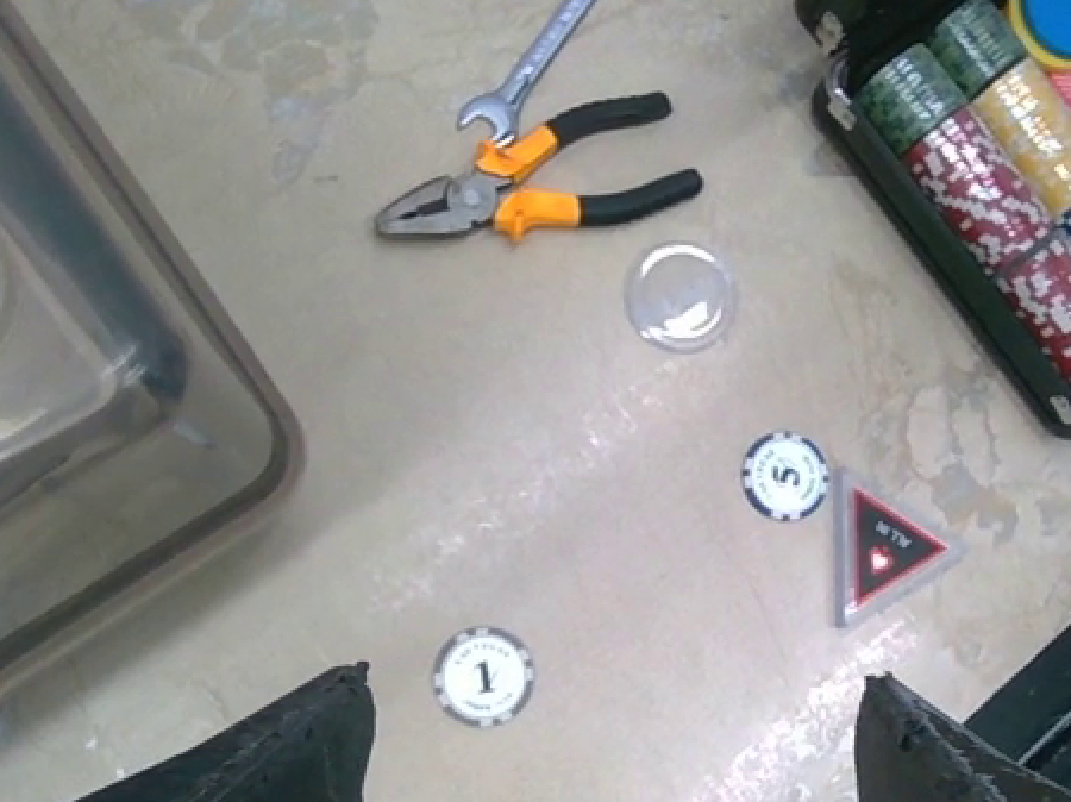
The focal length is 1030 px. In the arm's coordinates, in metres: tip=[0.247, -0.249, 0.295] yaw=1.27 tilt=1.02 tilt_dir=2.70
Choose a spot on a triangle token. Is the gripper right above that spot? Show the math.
Triangle token: pixel (896, 553)
Spot straight below the gripper: (490, 691)
Gap right in the image: about 0.177 m
Gap up in the image: about 0.062 m
Image right, in the arm's axes = (cos(yaw), sin(yaw)) = (cos(1.27), sin(1.27)) = (0.296, 0.955)
Image up, in the arm's axes = (-sin(yaw), cos(yaw)) = (-0.955, 0.296)
Move = gap right * image right + gap up * image up = 0.177 * (0.296, 0.955) + 0.062 * (-0.955, 0.296) = (-0.007, 0.187) m
New position = tip + move = (0.247, -0.249) + (-0.007, 0.187) = (0.240, -0.062) m
Length of the move = sqrt((-0.007)^2 + 0.187^2) = 0.187 m
Lined up (within 0.02 m)? 0.187 >= 0.02, so no
